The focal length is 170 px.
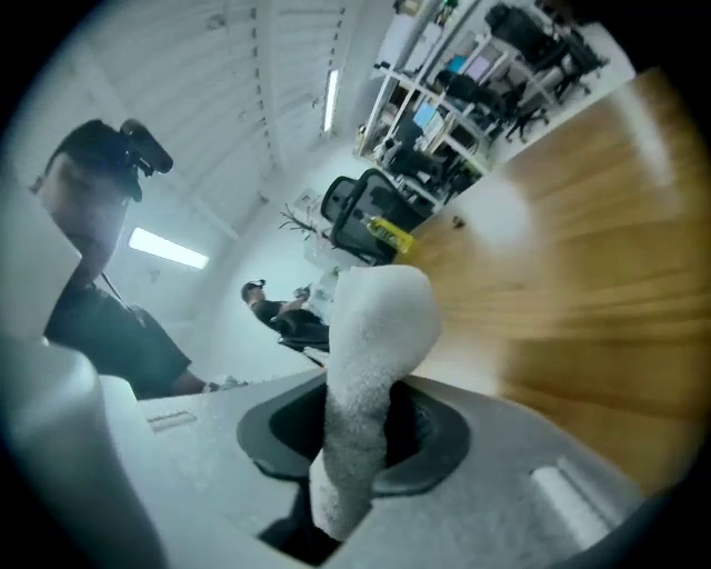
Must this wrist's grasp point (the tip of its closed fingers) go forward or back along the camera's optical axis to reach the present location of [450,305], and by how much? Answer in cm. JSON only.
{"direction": "forward", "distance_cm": 11.9}

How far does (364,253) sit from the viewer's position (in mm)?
1067

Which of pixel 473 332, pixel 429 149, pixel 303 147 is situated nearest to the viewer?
pixel 473 332

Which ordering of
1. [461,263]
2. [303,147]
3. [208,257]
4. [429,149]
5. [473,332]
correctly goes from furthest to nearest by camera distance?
[303,147], [208,257], [429,149], [461,263], [473,332]

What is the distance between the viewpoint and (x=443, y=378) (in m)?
0.167

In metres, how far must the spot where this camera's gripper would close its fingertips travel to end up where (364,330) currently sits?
0.044

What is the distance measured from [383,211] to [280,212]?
2532mm

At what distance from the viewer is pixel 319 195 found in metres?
2.773

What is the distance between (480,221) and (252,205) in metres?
3.576

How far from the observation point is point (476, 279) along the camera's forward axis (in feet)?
0.663

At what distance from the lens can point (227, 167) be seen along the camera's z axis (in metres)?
1.656

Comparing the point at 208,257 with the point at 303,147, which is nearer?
the point at 208,257

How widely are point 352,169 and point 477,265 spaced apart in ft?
11.859

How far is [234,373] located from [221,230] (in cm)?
241.9

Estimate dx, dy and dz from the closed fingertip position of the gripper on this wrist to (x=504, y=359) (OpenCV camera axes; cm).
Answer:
(14.1, 1.4, 0.9)

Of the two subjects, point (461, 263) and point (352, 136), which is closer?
point (461, 263)

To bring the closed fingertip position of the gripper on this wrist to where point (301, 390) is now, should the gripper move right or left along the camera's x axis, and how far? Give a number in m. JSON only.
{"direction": "left", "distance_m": 0.019}

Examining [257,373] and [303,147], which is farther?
[303,147]

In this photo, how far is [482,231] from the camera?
0.754 ft

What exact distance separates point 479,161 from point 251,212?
364.6cm

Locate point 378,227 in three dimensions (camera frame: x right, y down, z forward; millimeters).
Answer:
(64, -178, 494)

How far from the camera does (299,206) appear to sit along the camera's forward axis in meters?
2.666

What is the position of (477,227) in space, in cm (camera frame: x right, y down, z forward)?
(20.9, -10.2, 24.9)

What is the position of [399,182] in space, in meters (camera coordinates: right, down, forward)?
(0.676, -1.656, 2.416)

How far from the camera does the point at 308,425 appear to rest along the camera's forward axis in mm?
69

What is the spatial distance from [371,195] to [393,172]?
160.7 centimetres

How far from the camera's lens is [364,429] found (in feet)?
0.230
